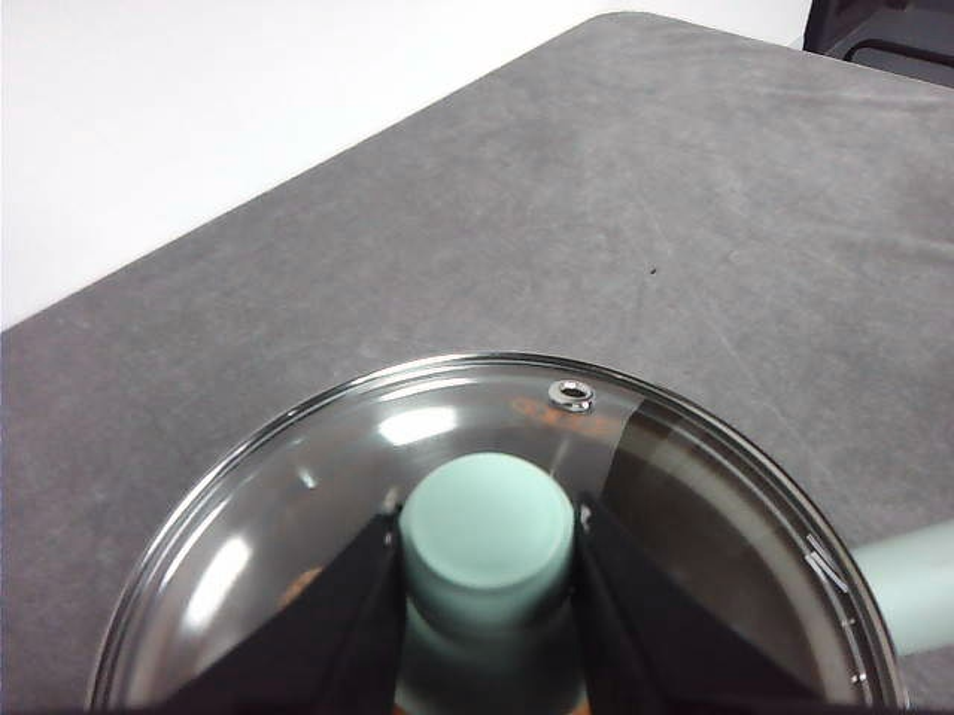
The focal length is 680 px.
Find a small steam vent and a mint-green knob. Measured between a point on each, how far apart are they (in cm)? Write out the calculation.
Small steam vent: at (568, 393), depth ≈ 18.8 cm
Mint-green knob: at (489, 529), depth ≈ 10.9 cm
Difference across the image ≈ 2.8 cm
Depth difference = 18.8 - 10.9 = 7.9 cm
Total distance = √(difference across the image² + depth difference²) = √(2.8² + 7.9²) = 8.4 cm
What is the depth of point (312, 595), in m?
0.087
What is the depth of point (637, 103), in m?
0.598
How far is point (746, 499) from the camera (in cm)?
17.0
